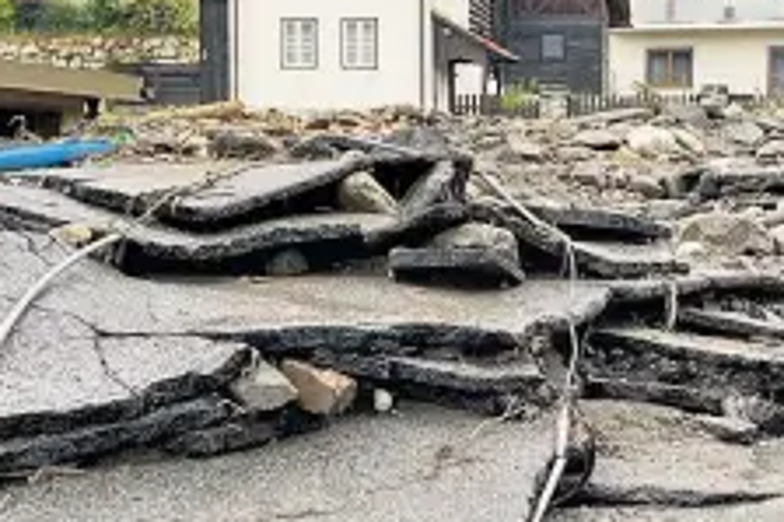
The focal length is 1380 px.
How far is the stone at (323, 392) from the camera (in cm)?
529.3
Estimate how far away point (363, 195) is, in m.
7.62
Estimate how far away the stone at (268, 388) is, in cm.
509.8
